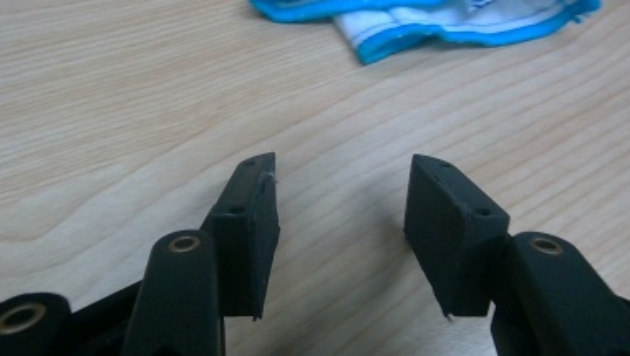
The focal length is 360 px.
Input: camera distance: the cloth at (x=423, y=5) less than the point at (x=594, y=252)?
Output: no
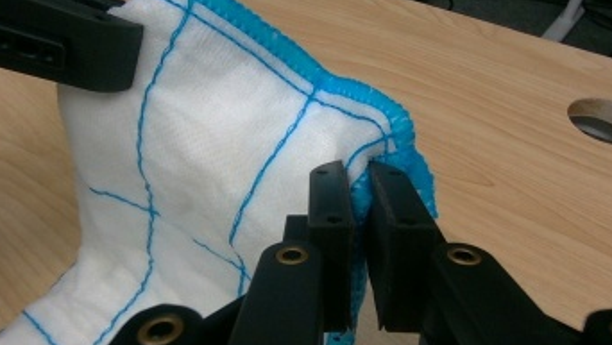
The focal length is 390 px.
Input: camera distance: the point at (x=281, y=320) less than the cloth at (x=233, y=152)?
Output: yes
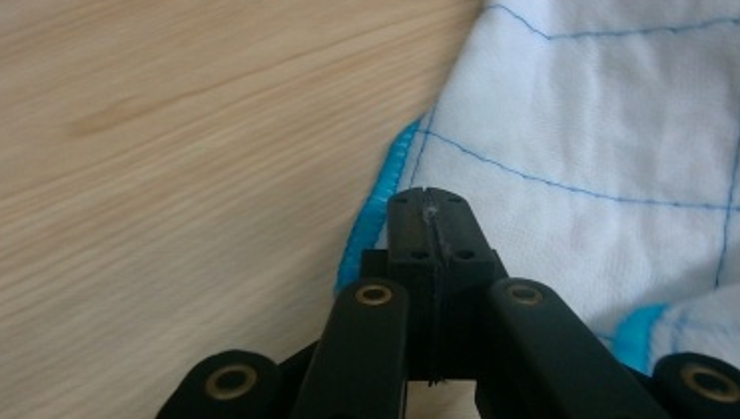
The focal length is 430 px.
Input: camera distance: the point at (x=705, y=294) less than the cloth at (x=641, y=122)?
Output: yes
